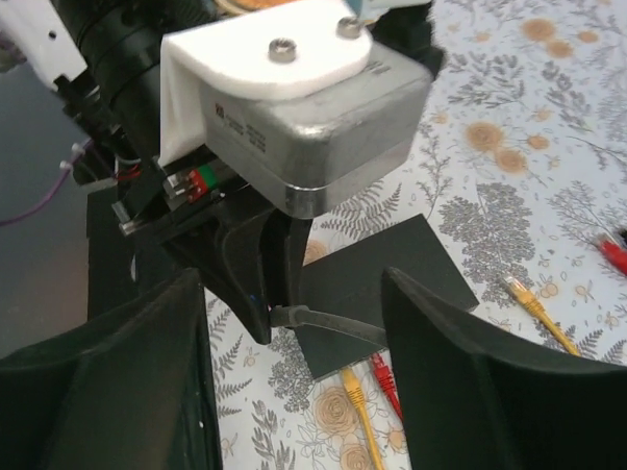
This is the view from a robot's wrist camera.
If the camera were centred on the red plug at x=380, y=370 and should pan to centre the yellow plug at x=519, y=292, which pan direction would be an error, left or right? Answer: left
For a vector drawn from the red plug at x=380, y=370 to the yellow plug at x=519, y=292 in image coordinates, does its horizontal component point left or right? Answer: right
